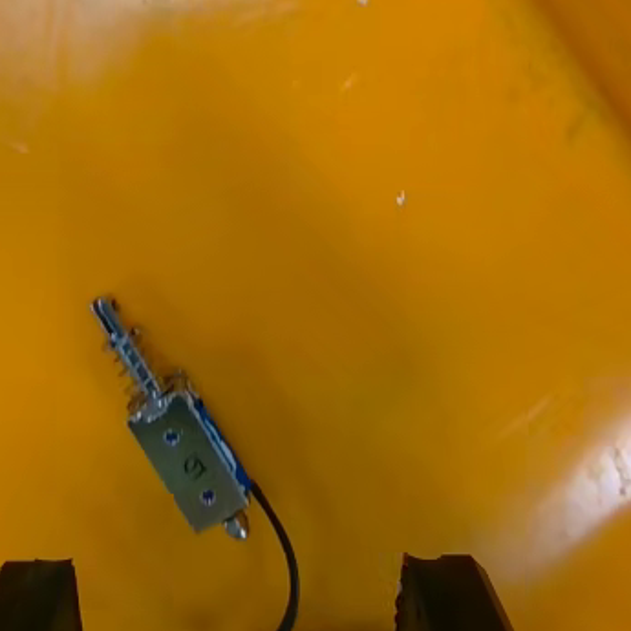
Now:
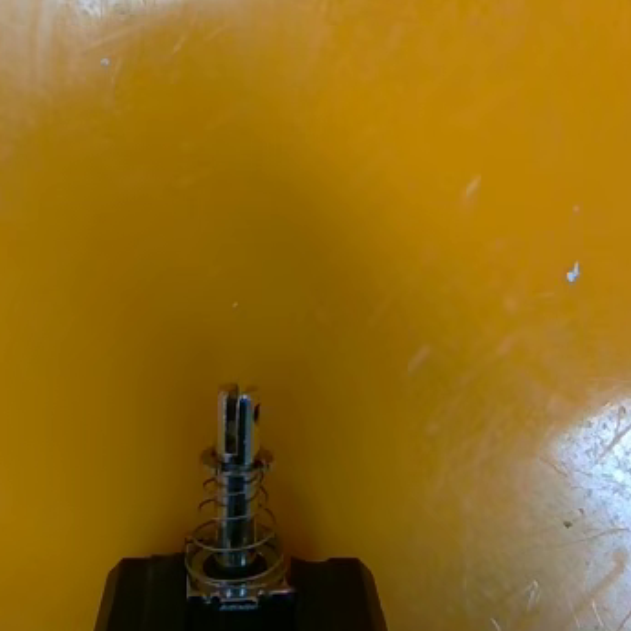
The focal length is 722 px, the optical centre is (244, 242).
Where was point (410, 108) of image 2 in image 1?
[287, 92]
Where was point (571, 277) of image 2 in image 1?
[400, 200]
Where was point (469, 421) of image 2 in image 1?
[334, 295]
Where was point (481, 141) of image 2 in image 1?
[334, 112]
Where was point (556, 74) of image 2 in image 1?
[382, 67]
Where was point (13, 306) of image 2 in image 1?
[38, 222]
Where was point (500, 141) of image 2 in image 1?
[346, 112]
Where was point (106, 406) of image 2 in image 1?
[98, 286]
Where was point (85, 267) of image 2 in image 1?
[82, 197]
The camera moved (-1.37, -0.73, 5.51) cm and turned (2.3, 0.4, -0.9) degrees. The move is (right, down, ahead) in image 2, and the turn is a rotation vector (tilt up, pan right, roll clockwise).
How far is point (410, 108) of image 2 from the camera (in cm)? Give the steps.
Match in image 1: (287, 92)
Lens distortion: small
Without the rotation = (287, 92) rotated by (-2.3, -0.4, 0.9) degrees = (284, 123)
Parallax in x = 284 - 410 = -126 px
Pixels from centre = 284 - 244 = 40 px
Depth = (focal length × move right - pixels from centre × move ahead) / parallax = (722 × (-1.37) - 40 × 5.51) / (-126) = (-989.14 - 220.4) / (-126) = -1209.54 / (-126) = 9.6 cm
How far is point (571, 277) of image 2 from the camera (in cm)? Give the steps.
Match in image 1: (400, 200)
Lens distortion: small
Without the rotation = (400, 200) rotated by (-2.3, -0.4, 0.9) degrees = (395, 231)
Parallax in x = 395 - 571 = -176 px
Pixels from centre = 395 - 244 = 151 px
Depth = (focal length × move right - pixels from centre × move ahead) / parallax = (722 × (-1.37) - 151 × 5.51) / (-176) = (-989.14 - 832.01) / (-176) = -1821.15 / (-176) = 10.3 cm
